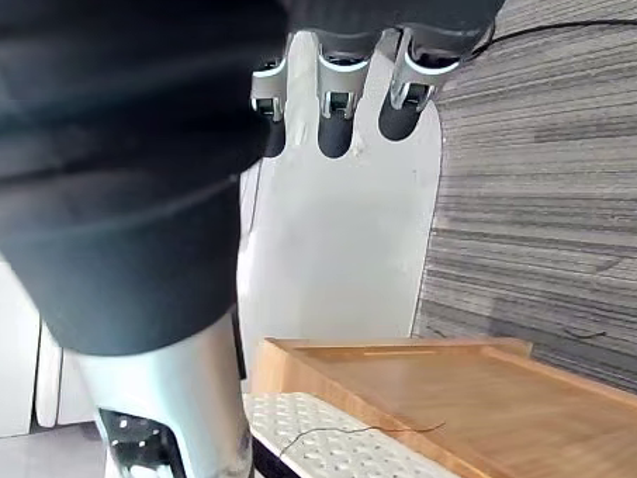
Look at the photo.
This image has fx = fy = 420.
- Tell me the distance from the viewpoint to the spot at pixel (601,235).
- Roughly 61.5 centimeters from the viewpoint.
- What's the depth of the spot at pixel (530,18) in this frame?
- 72.7 centimeters from the camera.
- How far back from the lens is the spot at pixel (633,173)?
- Looks like 59.3 centimeters.
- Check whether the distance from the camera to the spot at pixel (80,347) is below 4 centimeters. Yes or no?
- no
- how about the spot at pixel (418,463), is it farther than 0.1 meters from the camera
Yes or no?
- yes
